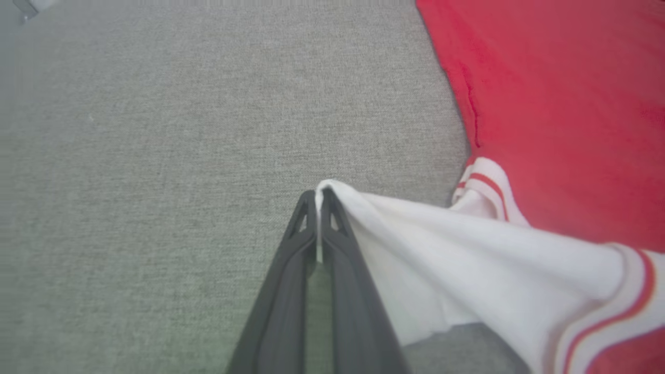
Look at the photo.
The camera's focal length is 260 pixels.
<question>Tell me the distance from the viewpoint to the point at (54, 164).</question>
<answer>13.9 centimeters</answer>
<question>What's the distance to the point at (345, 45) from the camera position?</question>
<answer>17.9 centimeters</answer>
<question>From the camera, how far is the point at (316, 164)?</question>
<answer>13.2 centimeters</answer>
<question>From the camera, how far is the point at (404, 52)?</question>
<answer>17.3 centimeters</answer>
